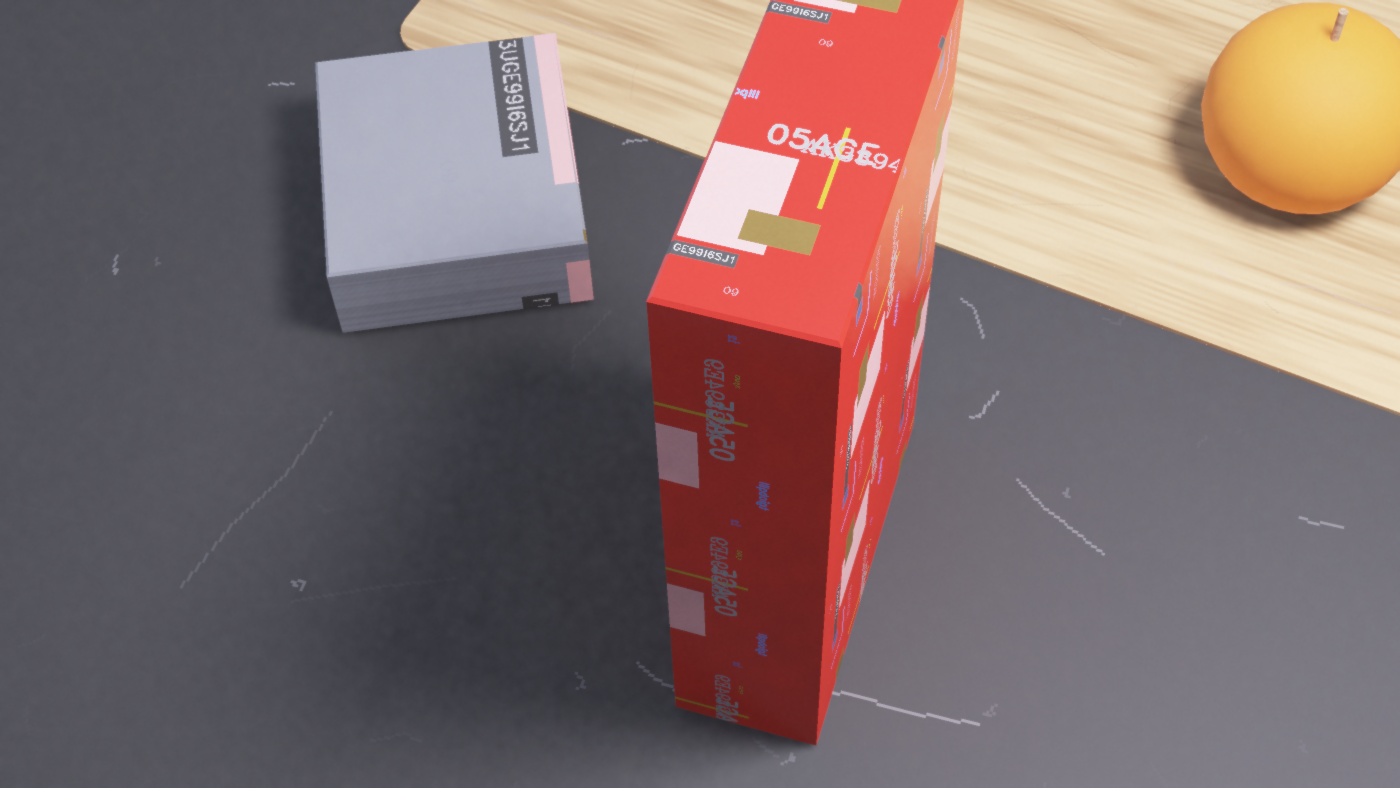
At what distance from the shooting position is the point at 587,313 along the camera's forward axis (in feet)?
1.842

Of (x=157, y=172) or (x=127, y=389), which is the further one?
(x=157, y=172)

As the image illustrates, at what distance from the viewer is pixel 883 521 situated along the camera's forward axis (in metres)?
0.517

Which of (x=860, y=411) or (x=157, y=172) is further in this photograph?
(x=157, y=172)

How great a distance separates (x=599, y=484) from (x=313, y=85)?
0.573 ft

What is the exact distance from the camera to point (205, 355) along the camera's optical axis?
55.6 cm

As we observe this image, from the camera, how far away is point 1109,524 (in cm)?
51.8

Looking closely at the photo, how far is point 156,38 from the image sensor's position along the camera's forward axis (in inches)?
24.70

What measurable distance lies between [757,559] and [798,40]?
4.28 inches

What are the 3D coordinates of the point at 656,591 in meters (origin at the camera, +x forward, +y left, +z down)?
(0.510, 0.011, 0.051)

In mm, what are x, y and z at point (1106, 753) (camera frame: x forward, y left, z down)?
(481, -99, 88)

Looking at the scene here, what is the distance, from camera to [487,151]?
0.559 metres

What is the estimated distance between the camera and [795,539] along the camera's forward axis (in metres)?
0.406

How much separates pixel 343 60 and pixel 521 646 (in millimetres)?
190

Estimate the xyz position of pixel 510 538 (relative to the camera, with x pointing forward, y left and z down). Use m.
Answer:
(0.520, 0.050, 0.038)

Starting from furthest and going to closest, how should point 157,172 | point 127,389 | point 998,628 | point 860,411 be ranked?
point 157,172
point 127,389
point 998,628
point 860,411

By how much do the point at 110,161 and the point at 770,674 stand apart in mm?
275

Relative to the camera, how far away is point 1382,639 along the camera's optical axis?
0.497 m

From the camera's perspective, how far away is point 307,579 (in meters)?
0.514

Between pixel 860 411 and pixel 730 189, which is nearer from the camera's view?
pixel 730 189

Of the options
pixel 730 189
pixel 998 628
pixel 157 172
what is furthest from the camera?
pixel 157 172

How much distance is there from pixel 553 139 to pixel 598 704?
166 millimetres

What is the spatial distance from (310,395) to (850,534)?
0.180 metres
